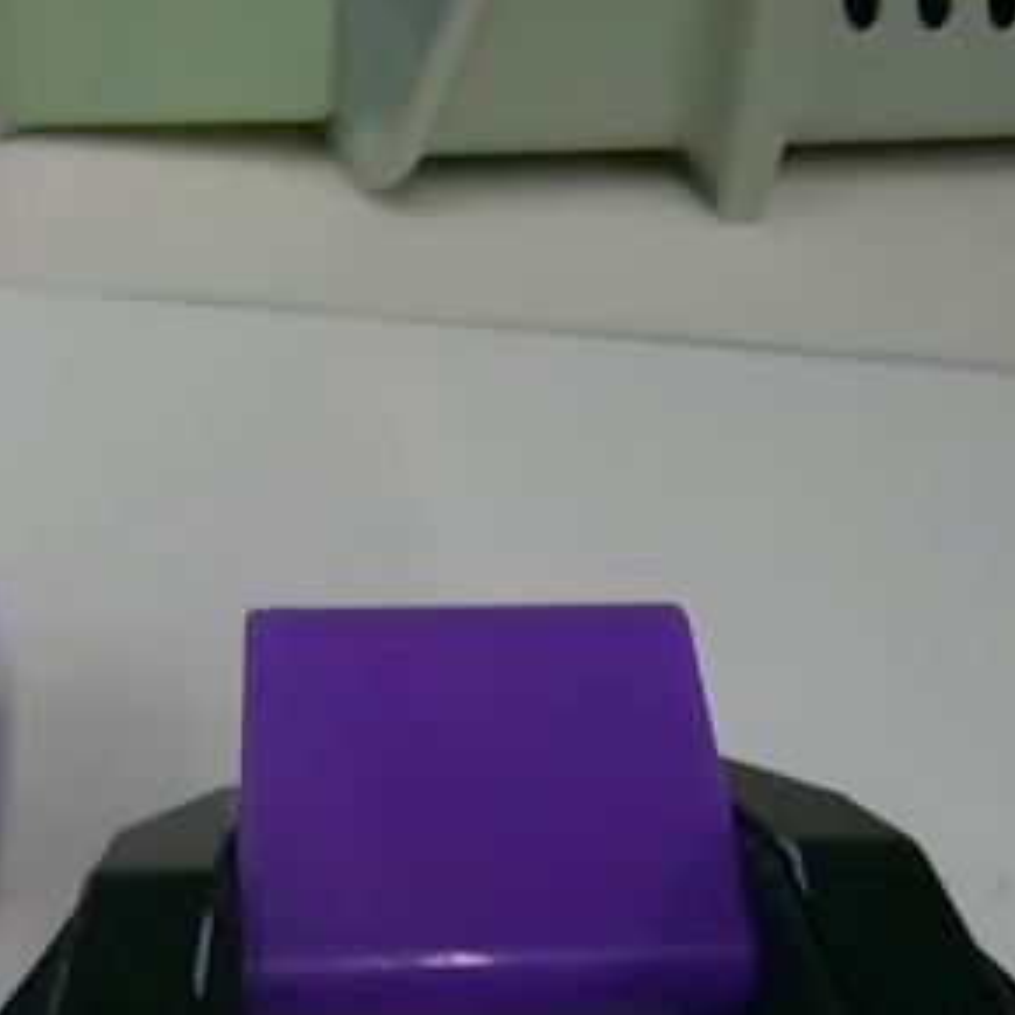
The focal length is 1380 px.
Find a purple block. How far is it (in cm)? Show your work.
Position in the image: (491, 894)
Opposite edges: (243, 892), (740, 877)
Span in the image = sqrt((740 - 243)^2 + (892 - 877)^2) = 497 px
True span: about 2.8 cm
Depth = focal length * true span / span in the image = 1380 * 2.8 / 497 = 7.8 cm
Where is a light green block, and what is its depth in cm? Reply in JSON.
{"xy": [236, 29], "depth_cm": 27.7}
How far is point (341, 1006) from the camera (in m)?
0.076
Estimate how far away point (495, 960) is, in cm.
7.4
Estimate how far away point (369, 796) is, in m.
0.081
